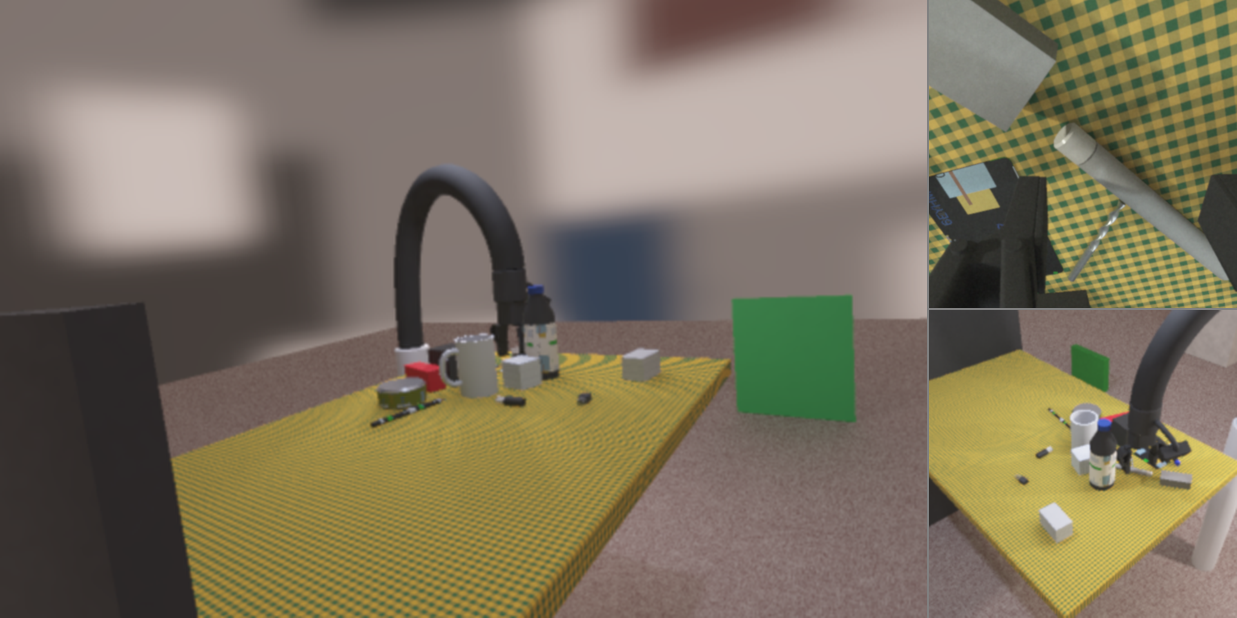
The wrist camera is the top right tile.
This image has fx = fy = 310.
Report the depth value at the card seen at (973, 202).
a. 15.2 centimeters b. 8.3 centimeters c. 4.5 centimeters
a. 15.2 centimeters
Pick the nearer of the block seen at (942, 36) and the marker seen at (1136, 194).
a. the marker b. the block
b. the block
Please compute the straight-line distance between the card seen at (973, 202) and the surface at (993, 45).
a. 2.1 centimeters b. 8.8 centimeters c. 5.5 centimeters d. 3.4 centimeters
b. 8.8 centimeters
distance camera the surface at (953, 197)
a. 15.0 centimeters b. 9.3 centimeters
a. 15.0 centimeters
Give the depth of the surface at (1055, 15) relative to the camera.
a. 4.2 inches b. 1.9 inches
a. 4.2 inches
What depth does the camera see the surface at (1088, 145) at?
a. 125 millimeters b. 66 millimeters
a. 125 millimeters
